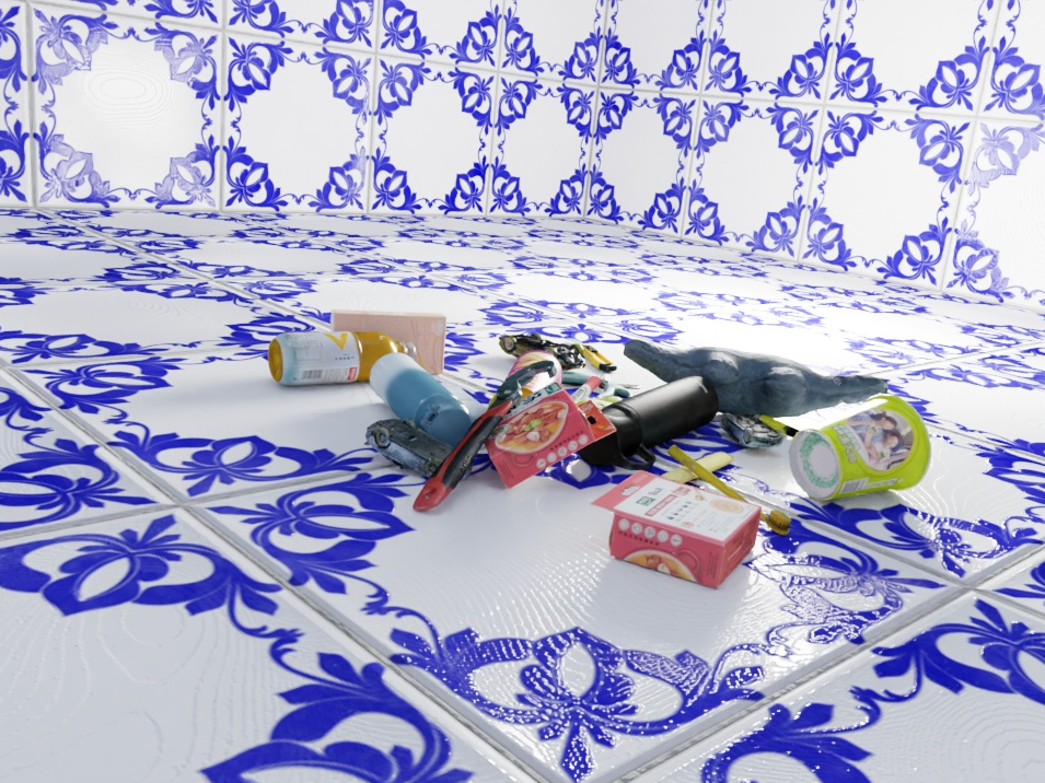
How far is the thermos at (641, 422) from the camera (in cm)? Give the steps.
Opposite edges: (580, 454), (717, 403)
Physical span parallel to the image plane ≈ 17.5 cm
Apparent span = sqrt((717 - 580)^2 + (454 - 403)^2) = 146 px
Focal length ≈ 1000 px
Distance from the camera = focal length * physical span / apparent span = 1000 * 17.5 / 146 = 119.9 cm
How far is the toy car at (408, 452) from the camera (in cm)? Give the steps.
Opposite edges: (370, 424), (441, 465)
Physical span parallel to the image plane ≈ 8.5 cm
Apparent span = sqrt((441 - 370)^2 + (465 - 424)^2) = 82 px
Distance from the camera = focal length * physical span / apparent span = 1000 * 8.5 / 82 = 103.7 cm
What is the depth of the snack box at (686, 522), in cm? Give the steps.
Opposite edges: (593, 503), (751, 550)
Physical span parallel to the image plane ≈ 14.9 cm
Apparent span = sqrt((751 - 593)^2 + (550 - 503)^2) = 165 px
Distance from the camera = focal length * physical span / apparent span = 1000 * 14.9 / 165 = 90.3 cm
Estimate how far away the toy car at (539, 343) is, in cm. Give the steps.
Opposite edges: (498, 339), (583, 360)
Physical span parallel to the image plane ≈ 13.3 cm
Apparent span = sqrt((583 - 498)^2 + (360 - 339)^2) = 88 px
Distance from the camera = focal length * physical span / apparent span = 1000 * 13.3 / 88 = 151.1 cm
